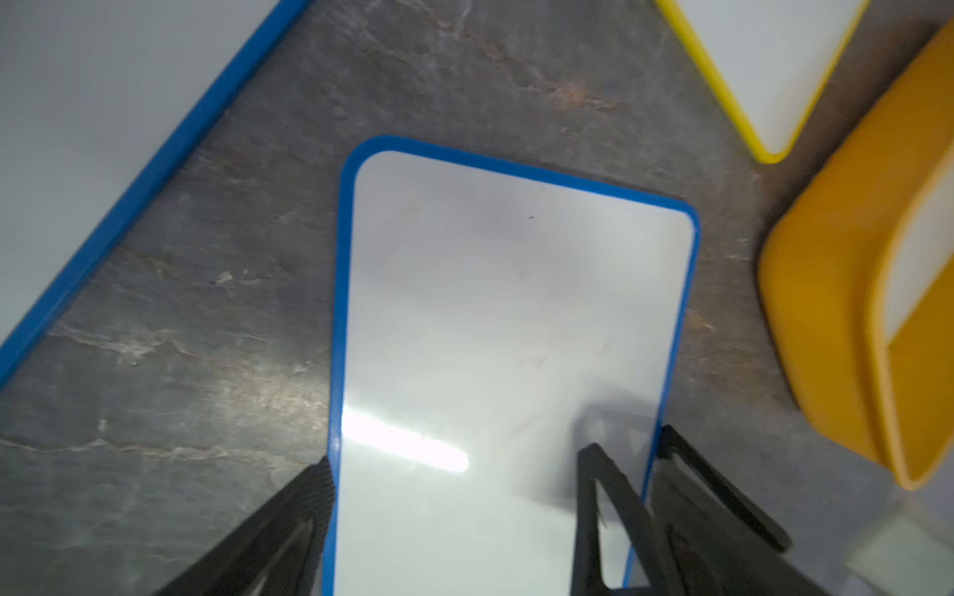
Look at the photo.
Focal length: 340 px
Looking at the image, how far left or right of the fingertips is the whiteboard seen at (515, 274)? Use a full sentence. For the fingers to line up with the whiteboard seen at (515, 274), the hand should shift 0.7 in to the right.
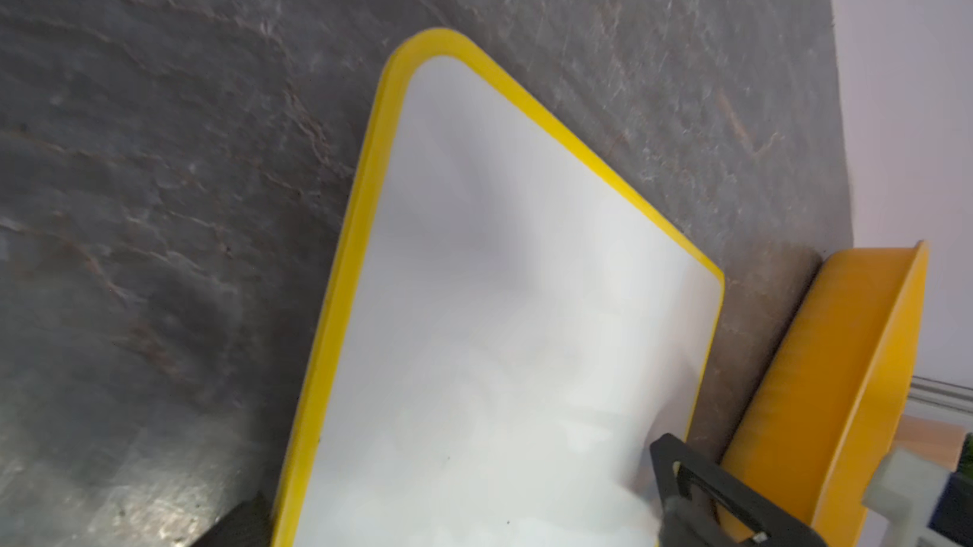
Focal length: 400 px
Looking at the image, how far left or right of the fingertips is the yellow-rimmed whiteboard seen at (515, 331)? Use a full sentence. For the fingers to line up with the yellow-rimmed whiteboard seen at (515, 331), the hand should shift 1.0 in to the right.
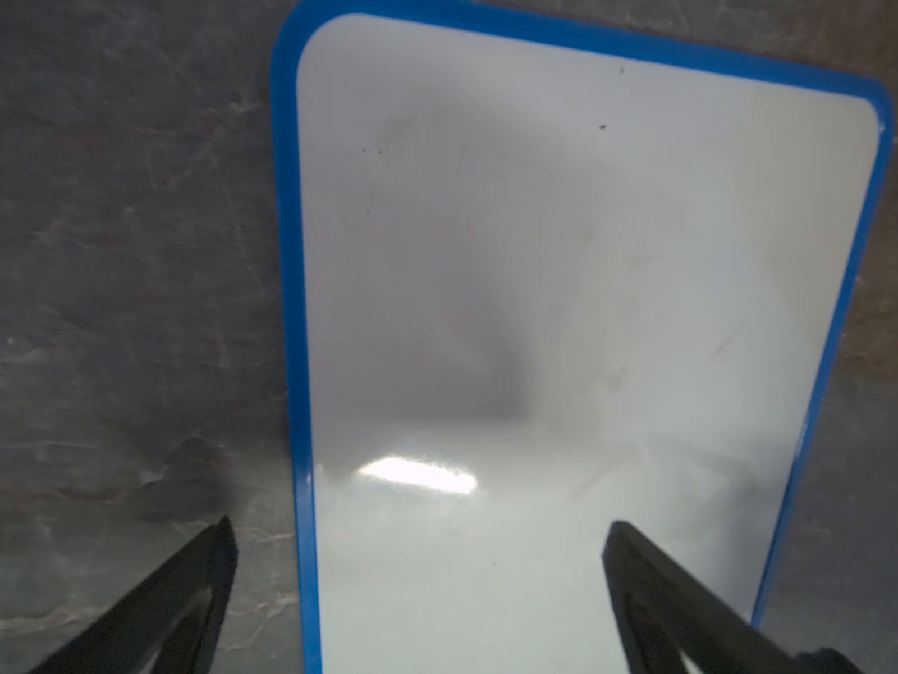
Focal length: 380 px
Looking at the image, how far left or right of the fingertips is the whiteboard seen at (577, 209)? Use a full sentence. For the fingers to line up with the whiteboard seen at (577, 209), the hand should shift 2.0 in to the right.
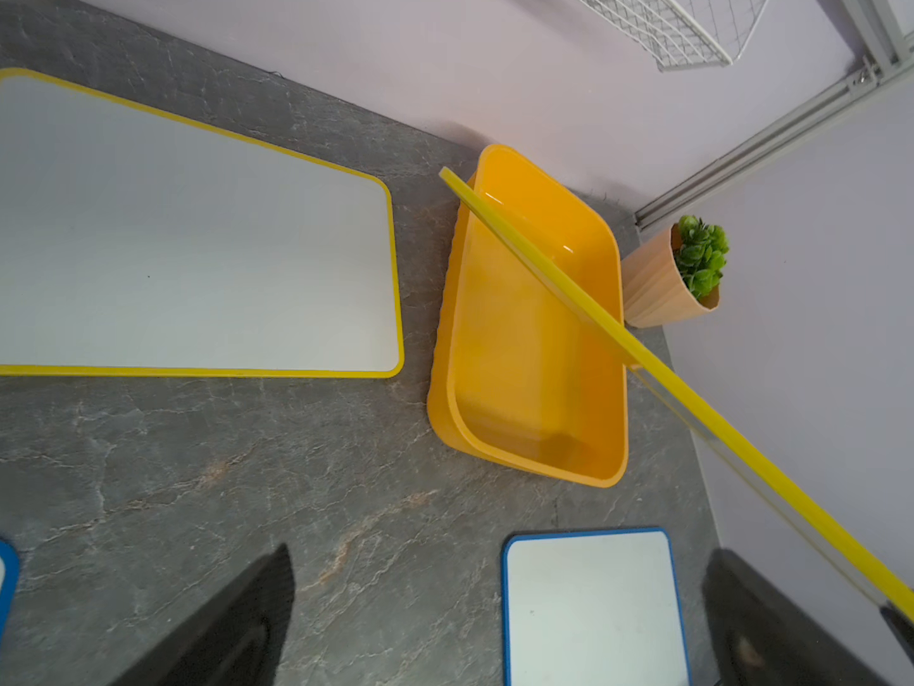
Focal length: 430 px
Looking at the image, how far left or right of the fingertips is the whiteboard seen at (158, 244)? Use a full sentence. For the fingers to line up with the whiteboard seen at (158, 244), the hand should shift 9.9 in to the left.
